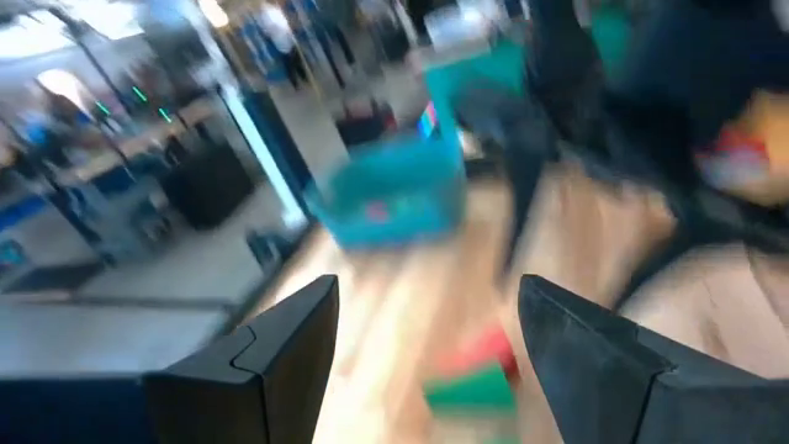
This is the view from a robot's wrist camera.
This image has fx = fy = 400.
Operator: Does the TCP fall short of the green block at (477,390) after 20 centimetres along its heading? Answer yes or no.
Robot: no
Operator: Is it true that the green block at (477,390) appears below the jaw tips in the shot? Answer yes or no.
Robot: yes
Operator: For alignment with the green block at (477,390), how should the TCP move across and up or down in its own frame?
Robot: 4.6 centimetres to the right / 14.8 centimetres down
